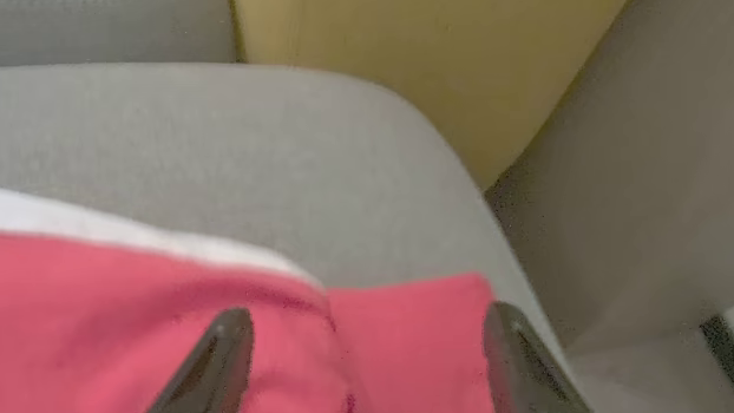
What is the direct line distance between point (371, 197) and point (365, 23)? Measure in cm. ~16.7 cm
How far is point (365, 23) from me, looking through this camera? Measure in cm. ~43.2 cm
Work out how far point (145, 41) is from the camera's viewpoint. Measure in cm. ~43.2 cm
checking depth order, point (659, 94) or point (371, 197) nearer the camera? point (371, 197)
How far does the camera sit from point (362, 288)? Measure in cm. ~26.7 cm
